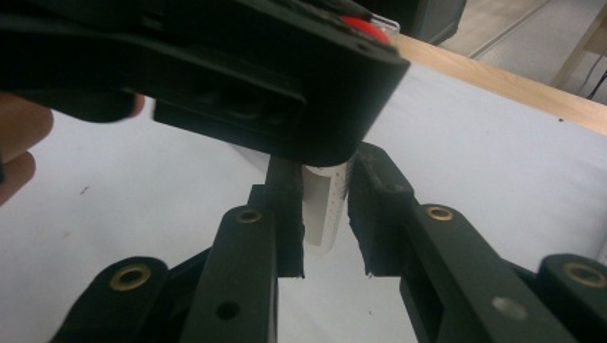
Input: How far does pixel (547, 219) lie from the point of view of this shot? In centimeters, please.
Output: Around 23.0 centimeters.
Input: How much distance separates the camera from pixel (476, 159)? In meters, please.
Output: Around 0.273 meters.
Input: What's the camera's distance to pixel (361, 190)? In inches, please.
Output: Around 3.5 inches.
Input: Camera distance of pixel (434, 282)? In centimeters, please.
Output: Around 6.1 centimeters.
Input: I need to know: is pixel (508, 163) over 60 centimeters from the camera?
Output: No.
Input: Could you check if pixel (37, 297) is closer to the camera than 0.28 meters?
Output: Yes.
